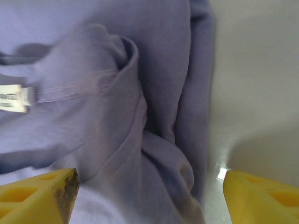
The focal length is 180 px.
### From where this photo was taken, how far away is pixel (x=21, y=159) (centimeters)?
approx. 11.2 cm

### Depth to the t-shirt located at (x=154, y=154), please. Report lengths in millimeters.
approx. 90 mm

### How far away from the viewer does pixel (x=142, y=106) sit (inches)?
approx. 3.7 in

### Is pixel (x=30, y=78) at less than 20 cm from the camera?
yes

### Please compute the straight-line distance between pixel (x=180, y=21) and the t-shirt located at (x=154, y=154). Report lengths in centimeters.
approx. 6.3 cm

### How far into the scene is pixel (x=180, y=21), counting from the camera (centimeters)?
approx. 8.2 cm

